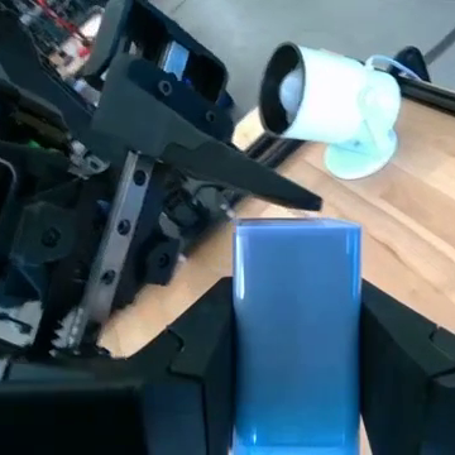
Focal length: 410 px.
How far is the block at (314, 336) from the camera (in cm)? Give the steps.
Physical span ≈ 2.5 cm
Opposite edges: (238, 336), (358, 336)
Span in the image = 358 − 238 = 120 px
Distance = focal length × physical span ÷ span in the image = 410 × 2.5 ÷ 120 = 8.5 cm
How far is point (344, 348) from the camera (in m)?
0.085
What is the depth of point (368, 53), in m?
2.238
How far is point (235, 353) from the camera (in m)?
0.086
